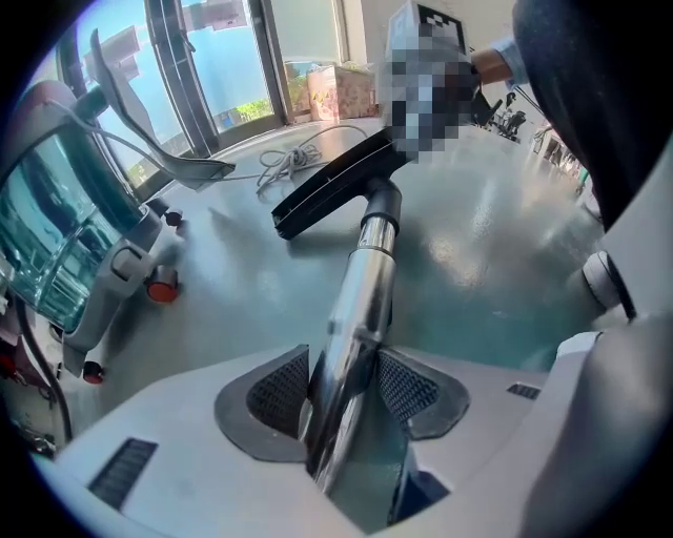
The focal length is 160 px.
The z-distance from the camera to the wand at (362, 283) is 11 centimeters.
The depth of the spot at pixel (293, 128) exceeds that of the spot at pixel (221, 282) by 85 centimeters.
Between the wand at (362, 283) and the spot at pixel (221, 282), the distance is 18 centimeters.
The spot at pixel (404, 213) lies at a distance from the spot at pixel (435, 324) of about 16 centimeters.
